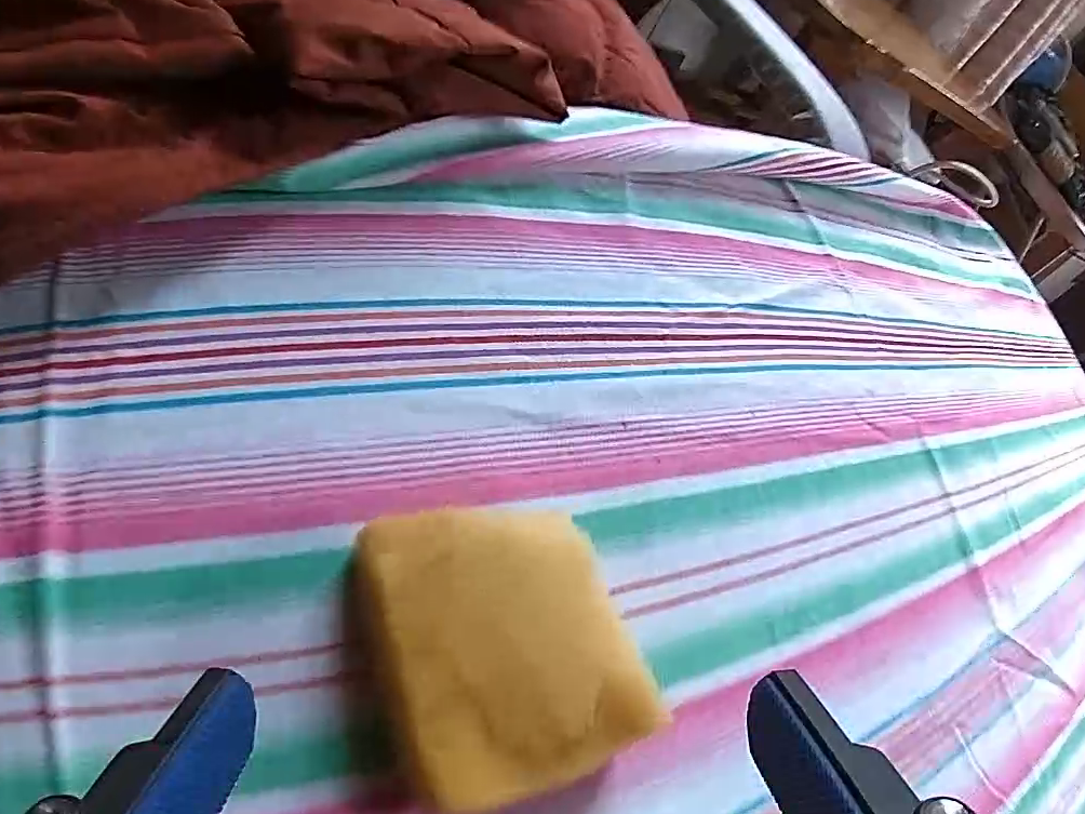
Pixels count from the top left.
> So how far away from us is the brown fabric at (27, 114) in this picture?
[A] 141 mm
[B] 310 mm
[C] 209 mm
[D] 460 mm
[A]
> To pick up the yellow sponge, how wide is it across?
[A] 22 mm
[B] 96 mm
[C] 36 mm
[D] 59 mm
[D]
